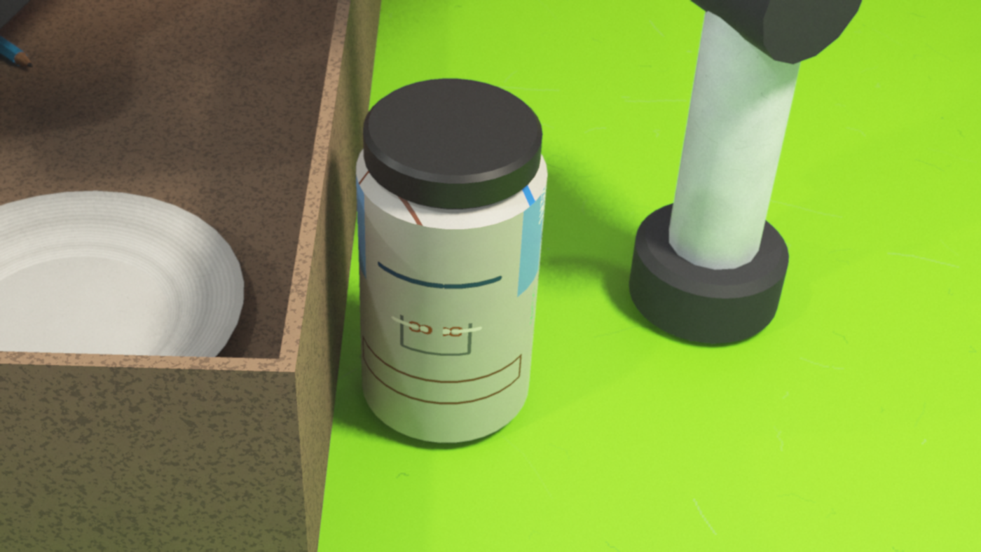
(1) Give your best guess for how wide the jar is. A rough figure will do. Don't use digits.
Solution: Seven centimetres
(2) Along whichever side is longest, how long is the jar? A rough figure will do. Don't use digits.
Solution: Fifteen centimetres
(3) Find the depth of the jar. A rough figure will do. Don't use digits.
Solution: Forty-nine centimetres
